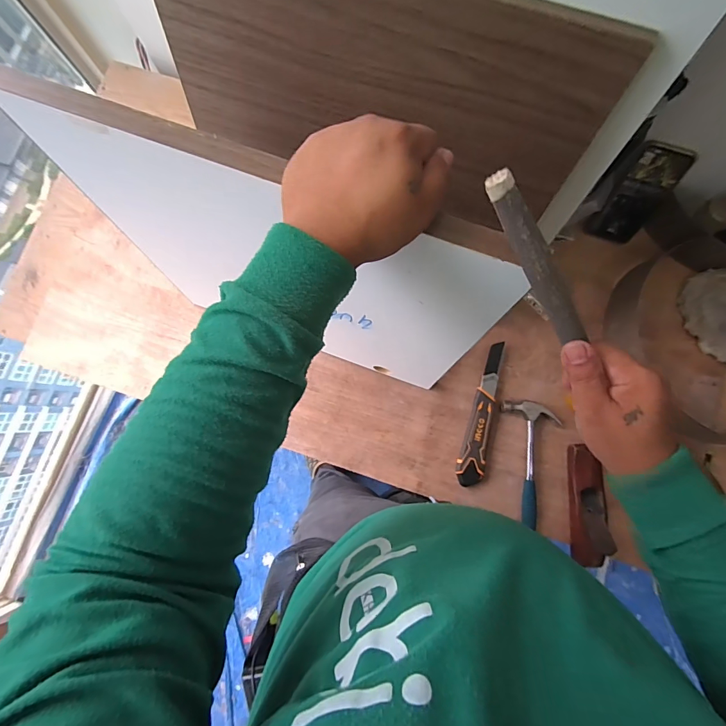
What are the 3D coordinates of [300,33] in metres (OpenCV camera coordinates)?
(-0.062, -0.329, 0.387)

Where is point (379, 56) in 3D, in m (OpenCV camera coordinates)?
(0.016, -0.297, 0.376)

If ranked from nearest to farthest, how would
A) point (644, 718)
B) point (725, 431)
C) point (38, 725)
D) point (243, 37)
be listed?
point (38, 725) < point (644, 718) < point (243, 37) < point (725, 431)

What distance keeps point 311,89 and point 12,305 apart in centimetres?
68.5

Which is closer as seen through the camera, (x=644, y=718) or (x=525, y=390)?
(x=644, y=718)

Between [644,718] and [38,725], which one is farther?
[644,718]

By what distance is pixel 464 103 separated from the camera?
39.1cm

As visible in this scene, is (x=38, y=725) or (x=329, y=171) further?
(x=329, y=171)

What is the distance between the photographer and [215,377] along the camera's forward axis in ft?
0.735

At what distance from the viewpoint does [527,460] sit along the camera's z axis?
659 millimetres

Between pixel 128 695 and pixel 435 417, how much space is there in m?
0.566

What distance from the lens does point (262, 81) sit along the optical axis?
439 mm

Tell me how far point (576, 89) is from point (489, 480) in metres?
0.555

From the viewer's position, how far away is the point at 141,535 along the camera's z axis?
8.10 inches

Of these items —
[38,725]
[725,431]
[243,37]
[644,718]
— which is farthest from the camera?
[725,431]

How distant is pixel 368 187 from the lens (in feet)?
0.771

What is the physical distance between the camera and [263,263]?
23.7 cm

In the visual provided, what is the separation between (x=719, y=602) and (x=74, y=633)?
40.0 cm

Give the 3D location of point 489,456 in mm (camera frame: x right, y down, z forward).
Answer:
(221, 163, 680)

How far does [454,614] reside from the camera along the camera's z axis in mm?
207

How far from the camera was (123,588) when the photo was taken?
0.196 metres

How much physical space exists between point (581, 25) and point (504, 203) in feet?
0.703

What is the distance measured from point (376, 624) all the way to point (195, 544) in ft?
0.376
